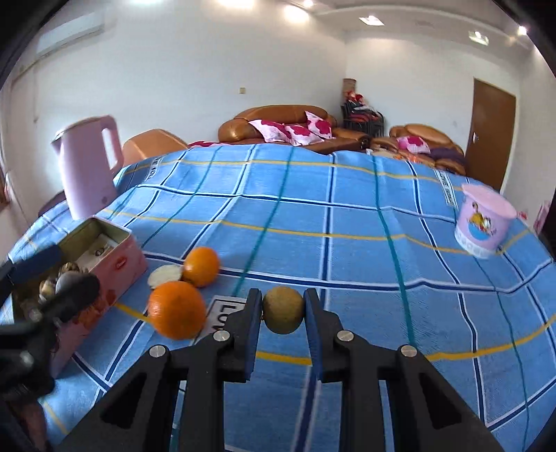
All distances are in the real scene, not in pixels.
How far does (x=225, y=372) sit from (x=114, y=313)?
0.179m

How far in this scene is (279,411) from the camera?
0.347ft

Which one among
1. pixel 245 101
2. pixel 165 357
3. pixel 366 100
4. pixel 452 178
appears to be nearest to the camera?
pixel 165 357

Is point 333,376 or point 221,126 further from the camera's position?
point 221,126

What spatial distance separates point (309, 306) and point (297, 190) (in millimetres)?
261

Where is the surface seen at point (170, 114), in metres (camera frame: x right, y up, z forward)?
(-1.194, 1.357, 1.797)

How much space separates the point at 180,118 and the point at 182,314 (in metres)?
2.483

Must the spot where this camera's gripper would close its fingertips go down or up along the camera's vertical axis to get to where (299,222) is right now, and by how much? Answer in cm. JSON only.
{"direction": "up", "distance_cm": 6.0}

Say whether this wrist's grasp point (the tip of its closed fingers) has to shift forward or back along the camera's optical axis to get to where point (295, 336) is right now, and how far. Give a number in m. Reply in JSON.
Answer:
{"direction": "forward", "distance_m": 0.024}

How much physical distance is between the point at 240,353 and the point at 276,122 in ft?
9.247

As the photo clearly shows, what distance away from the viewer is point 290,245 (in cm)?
24.4

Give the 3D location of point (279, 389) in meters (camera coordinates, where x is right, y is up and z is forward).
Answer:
(-0.001, -0.102, 0.119)

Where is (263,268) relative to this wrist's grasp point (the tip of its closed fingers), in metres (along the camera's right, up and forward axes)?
(-0.018, 0.007, 0.085)

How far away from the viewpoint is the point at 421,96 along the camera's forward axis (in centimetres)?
251.6

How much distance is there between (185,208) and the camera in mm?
325

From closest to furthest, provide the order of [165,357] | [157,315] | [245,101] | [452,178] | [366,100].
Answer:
[165,357] → [157,315] → [452,178] → [245,101] → [366,100]

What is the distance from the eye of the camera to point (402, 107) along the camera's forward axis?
2.877 meters

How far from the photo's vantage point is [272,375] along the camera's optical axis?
128mm

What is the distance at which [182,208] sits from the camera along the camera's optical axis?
0.325 m

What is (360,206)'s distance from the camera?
1.030 feet

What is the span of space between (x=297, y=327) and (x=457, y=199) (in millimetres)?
391

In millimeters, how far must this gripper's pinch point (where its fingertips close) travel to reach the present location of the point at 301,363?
54

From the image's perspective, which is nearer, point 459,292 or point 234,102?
point 459,292

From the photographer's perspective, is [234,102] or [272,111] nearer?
[234,102]

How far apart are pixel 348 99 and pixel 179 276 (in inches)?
163.95

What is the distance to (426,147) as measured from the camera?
2.405 meters

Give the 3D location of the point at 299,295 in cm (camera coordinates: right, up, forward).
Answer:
(1.0, -3.0, 11.3)
